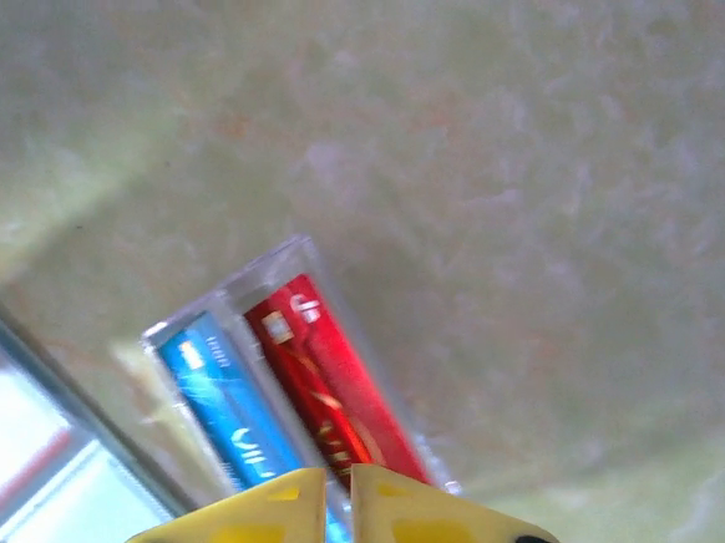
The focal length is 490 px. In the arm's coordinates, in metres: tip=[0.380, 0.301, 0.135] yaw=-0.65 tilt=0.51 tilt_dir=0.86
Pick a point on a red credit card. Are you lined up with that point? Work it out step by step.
Red credit card: at (335, 397)
Spot straight below the gripper: (330, 424)
Gap right in the image ≈ 0.002 m
Gap up in the image ≈ 0.009 m
Image right, in the arm's axes = (cos(yaw), sin(yaw)) = (cos(-0.65), sin(-0.65)) = (0.796, -0.605)
Image up, in the arm's axes = (-sin(yaw), cos(yaw)) = (0.605, 0.796)
Move = gap right * image right + gap up * image up = 0.002 * (0.796, -0.605) + 0.009 * (0.605, 0.796) = (0.007, 0.006) m
Goal = tip + move = (0.380, 0.301) + (0.007, 0.006) = (0.387, 0.307) m
Distance to move = sqrt(0.007^2 + 0.006^2) = 0.009 m
Lined up (within 0.02 m)? 0.009 < 0.02, so yes
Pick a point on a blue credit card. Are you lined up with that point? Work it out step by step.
Blue credit card: at (217, 385)
Spot straight below the gripper: (330, 424)
Gap right in the image ≈ -0.041 m
Gap up in the image ≈ 0.011 m
Image right, in the arm's axes = (cos(yaw), sin(yaw)) = (cos(-0.65), sin(-0.65)) = (0.796, -0.605)
Image up, in the arm's axes = (-sin(yaw), cos(yaw)) = (0.605, 0.796)
Move = gap right * image right + gap up * image up = -0.041 * (0.796, -0.605) + 0.011 * (0.605, 0.796) = (-0.026, 0.034) m
Goal = tip + move = (0.380, 0.301) + (-0.026, 0.034) = (0.354, 0.335) m
Distance to move = sqrt((-0.026)^2 + 0.034^2) = 0.043 m
Lined up (within 0.02 m)? 0.043 >= 0.02, so no
